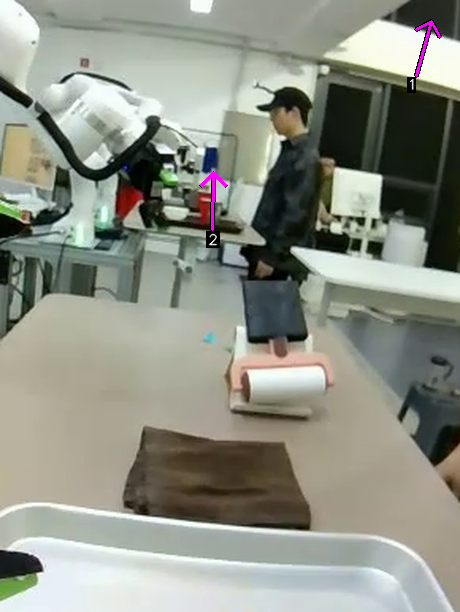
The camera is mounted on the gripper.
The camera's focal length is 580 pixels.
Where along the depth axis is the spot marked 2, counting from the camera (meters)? 6.09
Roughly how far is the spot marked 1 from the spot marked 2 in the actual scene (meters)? 3.01
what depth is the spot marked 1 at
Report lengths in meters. 5.61
